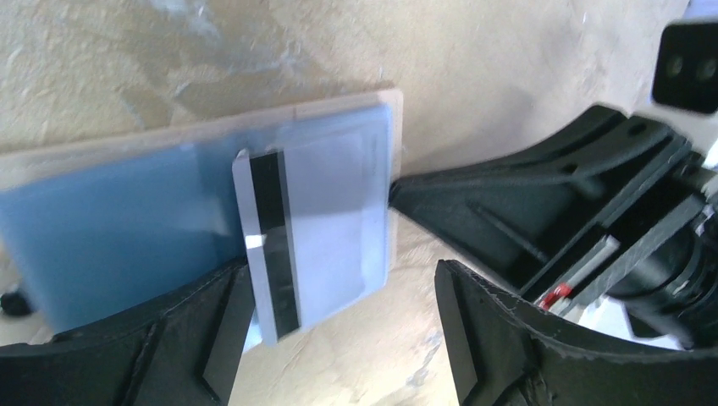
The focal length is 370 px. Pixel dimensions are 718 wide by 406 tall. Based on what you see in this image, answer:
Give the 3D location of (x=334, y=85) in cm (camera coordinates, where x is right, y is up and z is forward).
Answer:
(-1.2, 5.0, 15.3)

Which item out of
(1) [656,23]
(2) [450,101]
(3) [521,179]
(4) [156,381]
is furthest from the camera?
(1) [656,23]

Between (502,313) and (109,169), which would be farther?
(109,169)

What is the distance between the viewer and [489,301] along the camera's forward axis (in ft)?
0.312

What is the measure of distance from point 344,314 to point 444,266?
9.7 cm

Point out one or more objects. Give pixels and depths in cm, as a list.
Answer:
- card holder (110, 216): 11.1 cm
- credit card (317, 229): 15.7 cm

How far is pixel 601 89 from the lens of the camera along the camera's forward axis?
1.146 feet

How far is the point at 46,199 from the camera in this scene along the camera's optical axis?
10.0 cm

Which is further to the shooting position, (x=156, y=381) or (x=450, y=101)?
(x=450, y=101)

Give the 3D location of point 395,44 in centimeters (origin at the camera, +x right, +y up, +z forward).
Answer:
(1.5, 7.3, 16.6)

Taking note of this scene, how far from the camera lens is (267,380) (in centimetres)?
18.8

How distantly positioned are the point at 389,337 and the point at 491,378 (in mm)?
176

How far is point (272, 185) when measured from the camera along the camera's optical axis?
5.37 inches

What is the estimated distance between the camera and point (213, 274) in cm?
11.7

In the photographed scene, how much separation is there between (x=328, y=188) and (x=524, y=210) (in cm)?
9.6

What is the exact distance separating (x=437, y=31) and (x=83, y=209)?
0.542 feet

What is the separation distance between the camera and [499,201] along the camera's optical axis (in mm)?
176

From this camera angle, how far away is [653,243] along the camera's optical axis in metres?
0.157
